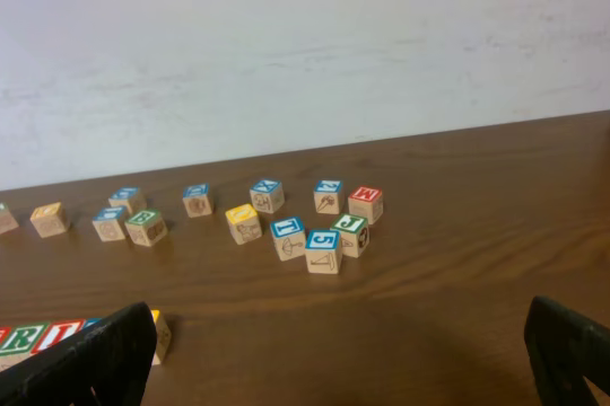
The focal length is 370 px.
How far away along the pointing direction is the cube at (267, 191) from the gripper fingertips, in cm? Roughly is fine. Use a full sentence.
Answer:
Counting only the direction the gripper points, the cube at (267, 191) is ahead of the jaw tips by 34 centimeters.
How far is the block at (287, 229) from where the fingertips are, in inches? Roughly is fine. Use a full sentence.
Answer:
The block at (287, 229) sits 11 inches from the gripper's fingertips.
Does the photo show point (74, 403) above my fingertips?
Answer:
No.
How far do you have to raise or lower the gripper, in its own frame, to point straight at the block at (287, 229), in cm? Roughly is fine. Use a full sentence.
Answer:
In the gripper frame, the vertical correction needed to align with the block at (287, 229) is 11 centimeters down.
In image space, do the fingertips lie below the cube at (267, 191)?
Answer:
Yes.
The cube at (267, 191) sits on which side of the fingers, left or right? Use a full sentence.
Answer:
The side of the gripper that the cube at (267, 191) is on is the left.
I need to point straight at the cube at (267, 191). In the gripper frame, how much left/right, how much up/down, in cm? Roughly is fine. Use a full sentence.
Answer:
The alignment correction needed for the cube at (267, 191) in the gripper frame is 8 centimeters left and 10 centimeters down.
